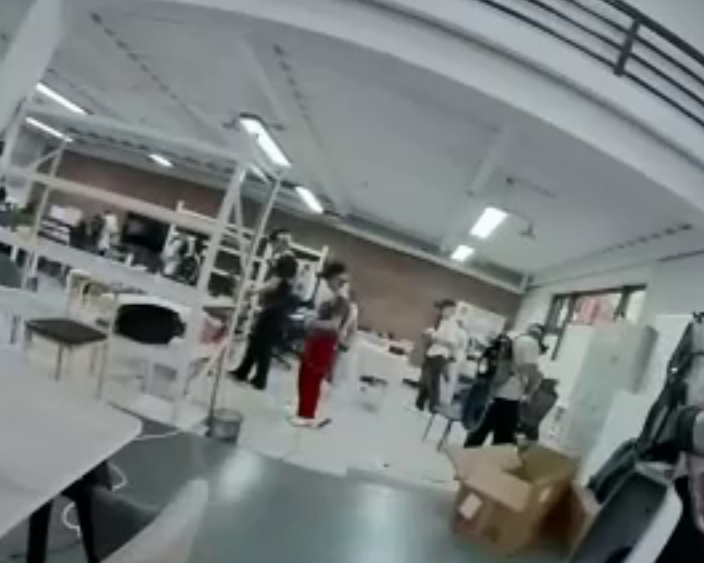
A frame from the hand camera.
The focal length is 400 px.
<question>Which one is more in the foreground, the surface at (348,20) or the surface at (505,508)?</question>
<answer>The surface at (505,508)</answer>
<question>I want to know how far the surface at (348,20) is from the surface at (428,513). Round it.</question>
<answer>2.8 metres</answer>
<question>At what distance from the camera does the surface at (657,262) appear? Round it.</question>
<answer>3.2 metres</answer>
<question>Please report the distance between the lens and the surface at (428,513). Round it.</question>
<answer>2.0 metres</answer>
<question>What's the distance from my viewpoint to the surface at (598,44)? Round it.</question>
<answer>2.4 metres</answer>
